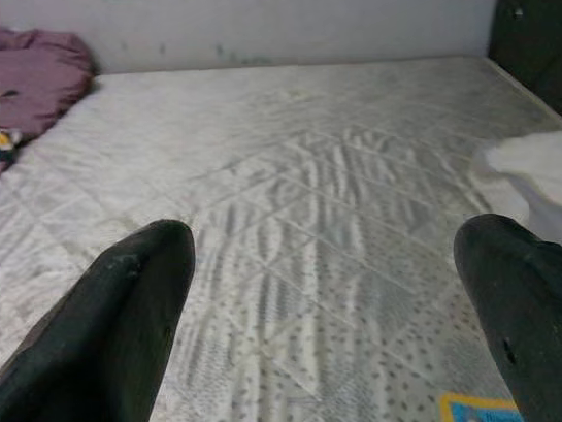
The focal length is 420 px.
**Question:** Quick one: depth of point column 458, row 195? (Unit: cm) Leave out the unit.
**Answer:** 70.6

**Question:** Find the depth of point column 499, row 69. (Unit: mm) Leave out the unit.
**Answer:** 1144

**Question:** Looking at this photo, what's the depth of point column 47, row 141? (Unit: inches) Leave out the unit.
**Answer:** 39.6

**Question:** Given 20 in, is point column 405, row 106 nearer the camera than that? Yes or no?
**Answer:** No

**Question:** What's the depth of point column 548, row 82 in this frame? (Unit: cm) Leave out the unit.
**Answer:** 94.1

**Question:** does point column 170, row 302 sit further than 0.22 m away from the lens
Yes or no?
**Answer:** No

